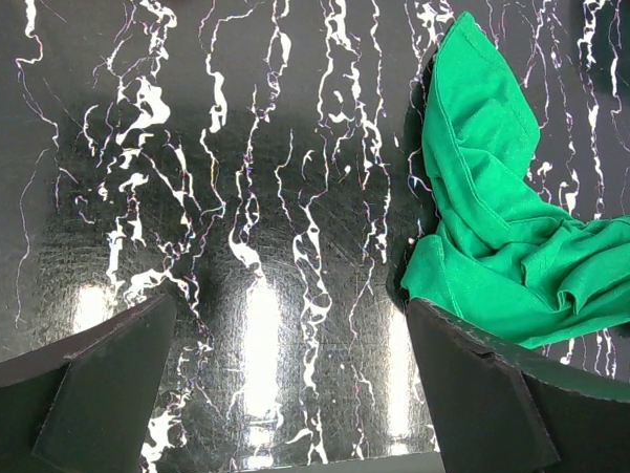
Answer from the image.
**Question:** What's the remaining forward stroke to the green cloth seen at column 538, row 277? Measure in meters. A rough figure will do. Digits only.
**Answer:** 0.16

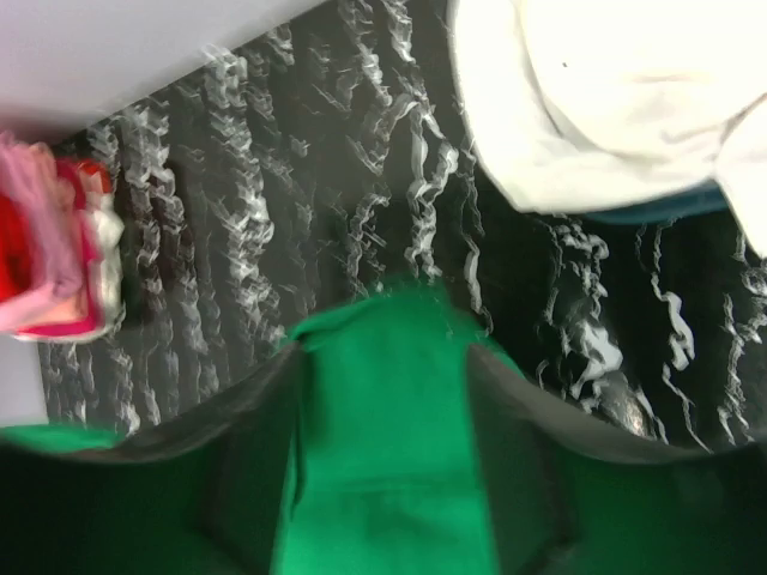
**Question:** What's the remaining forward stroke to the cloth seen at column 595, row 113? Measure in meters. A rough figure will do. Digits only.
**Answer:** 0.17

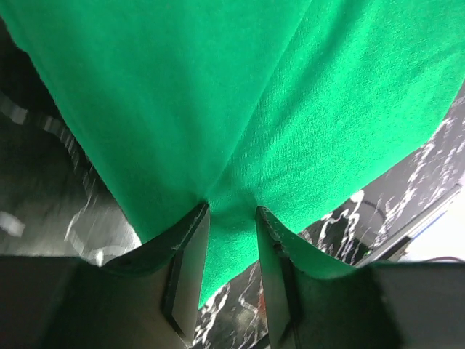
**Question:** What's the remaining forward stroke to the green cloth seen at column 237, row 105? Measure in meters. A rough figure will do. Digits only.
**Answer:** 0.02

